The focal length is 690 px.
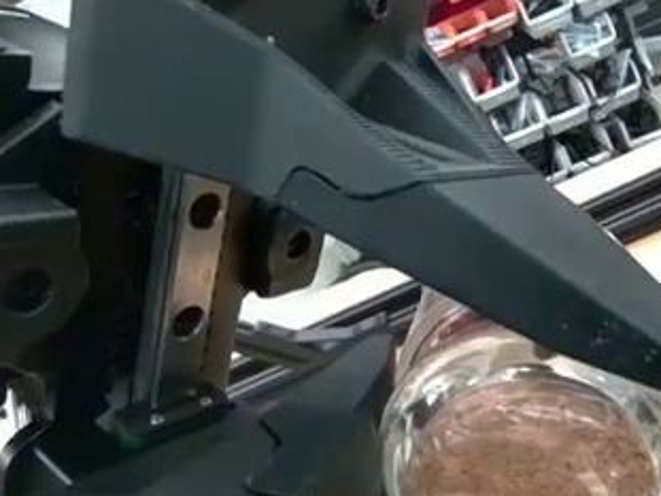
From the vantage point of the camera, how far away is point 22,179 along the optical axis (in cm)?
11.6

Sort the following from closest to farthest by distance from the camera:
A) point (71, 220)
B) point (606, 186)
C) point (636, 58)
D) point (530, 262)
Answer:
1. point (530, 262)
2. point (71, 220)
3. point (606, 186)
4. point (636, 58)

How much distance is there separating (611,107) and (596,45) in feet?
0.642

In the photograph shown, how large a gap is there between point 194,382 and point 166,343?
0.012 m

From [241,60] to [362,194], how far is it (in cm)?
2.2

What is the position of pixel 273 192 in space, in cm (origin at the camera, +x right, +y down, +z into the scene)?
(-0.7, -0.7, 8.8)

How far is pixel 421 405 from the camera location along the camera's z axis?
0.261 ft

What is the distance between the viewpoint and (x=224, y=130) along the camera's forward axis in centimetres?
8.9

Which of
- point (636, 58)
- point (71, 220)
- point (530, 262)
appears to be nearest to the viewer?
point (530, 262)

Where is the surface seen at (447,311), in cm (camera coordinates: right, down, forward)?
(1.6, 0.9, 9.5)

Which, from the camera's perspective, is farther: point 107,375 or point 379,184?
point 107,375

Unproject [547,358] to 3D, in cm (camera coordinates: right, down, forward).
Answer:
(2.5, 1.3, 7.8)

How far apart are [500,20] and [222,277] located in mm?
2039

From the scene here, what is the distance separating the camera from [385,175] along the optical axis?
78 mm

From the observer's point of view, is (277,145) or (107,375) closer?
(277,145)

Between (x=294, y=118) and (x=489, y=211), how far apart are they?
0.087ft

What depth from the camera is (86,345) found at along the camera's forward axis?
0.128 m

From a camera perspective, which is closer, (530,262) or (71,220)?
(530,262)

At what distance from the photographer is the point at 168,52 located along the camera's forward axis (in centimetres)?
8.7

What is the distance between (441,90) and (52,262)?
6.7 cm

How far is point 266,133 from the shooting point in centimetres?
8.7

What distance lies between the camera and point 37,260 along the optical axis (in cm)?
11.2

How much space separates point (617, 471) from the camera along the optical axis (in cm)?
7.1
